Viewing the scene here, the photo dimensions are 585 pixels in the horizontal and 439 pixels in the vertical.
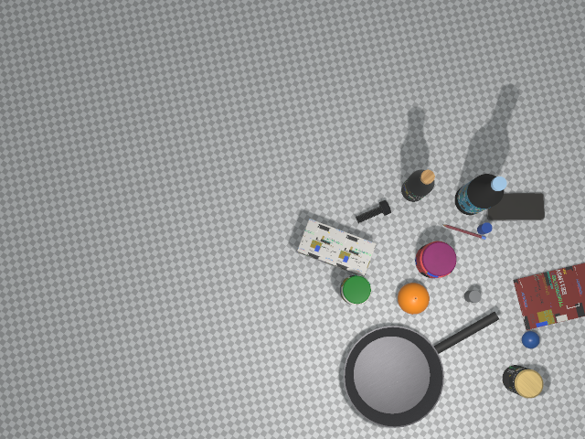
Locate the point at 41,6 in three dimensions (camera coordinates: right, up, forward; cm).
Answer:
(-64.1, 54.3, 207.3)

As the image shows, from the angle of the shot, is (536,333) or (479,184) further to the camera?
(536,333)

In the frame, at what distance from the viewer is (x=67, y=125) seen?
2.044m

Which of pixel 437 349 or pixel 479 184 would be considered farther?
pixel 437 349

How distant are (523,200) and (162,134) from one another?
3.003ft

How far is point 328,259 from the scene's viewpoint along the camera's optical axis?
1.949 m

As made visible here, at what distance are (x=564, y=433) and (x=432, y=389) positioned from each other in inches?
13.30

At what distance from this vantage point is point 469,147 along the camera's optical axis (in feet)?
6.668

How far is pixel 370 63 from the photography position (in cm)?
205.4

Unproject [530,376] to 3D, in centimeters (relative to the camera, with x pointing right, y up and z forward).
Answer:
(54.5, -35.9, 185.8)

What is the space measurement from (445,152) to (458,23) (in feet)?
1.095

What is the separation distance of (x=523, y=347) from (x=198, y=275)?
0.815 m

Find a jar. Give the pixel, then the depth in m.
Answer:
(355,290), 1.894 m

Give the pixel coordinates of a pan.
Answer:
(398, 373)

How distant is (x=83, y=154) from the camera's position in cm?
203.7

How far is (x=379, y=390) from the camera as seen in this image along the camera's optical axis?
1974mm

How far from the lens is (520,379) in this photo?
1.858m

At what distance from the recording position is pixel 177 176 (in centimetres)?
203.0
